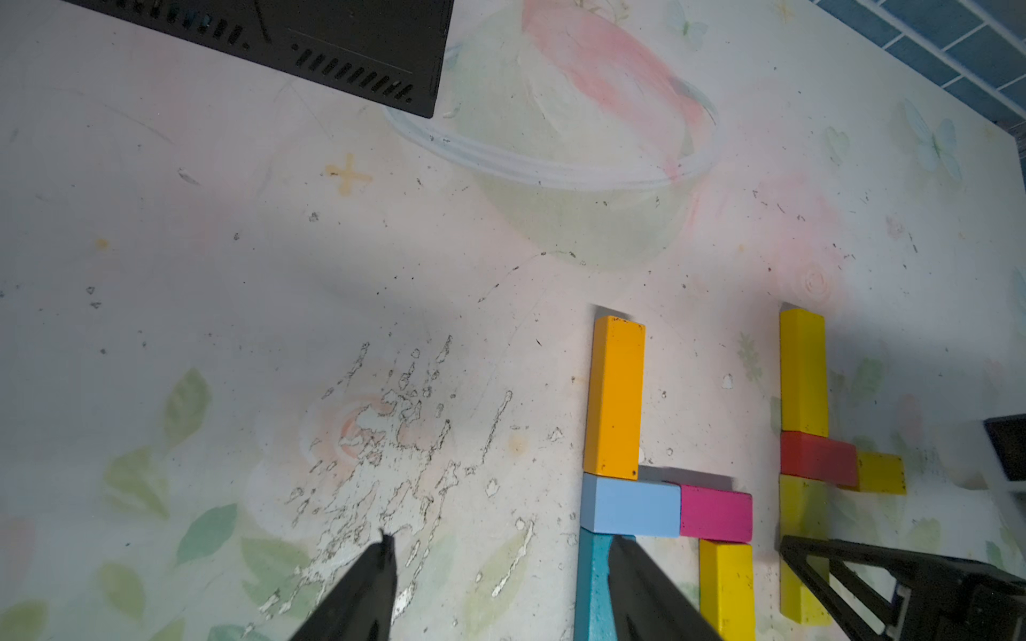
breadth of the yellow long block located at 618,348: 32 millimetres
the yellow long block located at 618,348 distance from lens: 219 millimetres
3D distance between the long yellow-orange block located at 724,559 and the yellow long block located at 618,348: 141 millimetres
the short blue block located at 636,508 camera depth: 208 millimetres
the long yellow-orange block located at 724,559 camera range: 224 millimetres
